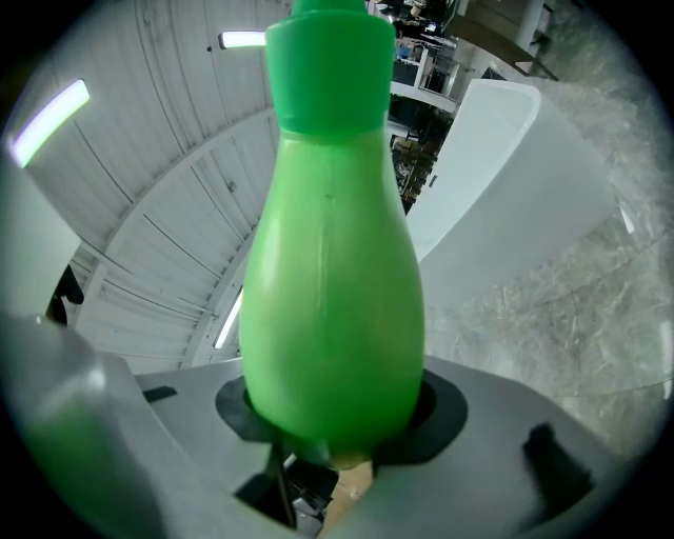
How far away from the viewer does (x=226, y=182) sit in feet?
5.902

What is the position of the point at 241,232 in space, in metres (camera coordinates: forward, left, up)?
(2.465, 1.703, 0.631)

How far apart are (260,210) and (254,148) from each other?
1.113 metres

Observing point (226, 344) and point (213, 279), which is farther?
point (226, 344)

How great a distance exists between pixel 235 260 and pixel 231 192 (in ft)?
3.673

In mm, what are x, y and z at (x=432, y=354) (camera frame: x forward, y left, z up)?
(1197, -821, -764)

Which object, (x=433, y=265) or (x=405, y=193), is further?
(x=405, y=193)

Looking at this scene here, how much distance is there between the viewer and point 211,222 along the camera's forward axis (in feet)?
5.846

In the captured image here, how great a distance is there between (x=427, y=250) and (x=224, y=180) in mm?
2670

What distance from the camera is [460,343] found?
35.86 inches

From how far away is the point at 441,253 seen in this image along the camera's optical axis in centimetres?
69.6

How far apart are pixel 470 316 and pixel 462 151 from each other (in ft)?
3.587

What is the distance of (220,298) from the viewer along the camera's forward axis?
2124mm

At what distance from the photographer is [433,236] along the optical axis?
4.409ft

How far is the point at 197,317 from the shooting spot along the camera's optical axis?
1890 millimetres

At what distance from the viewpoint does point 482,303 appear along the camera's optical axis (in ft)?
2.736

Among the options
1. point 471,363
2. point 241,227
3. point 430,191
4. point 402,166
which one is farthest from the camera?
point 402,166
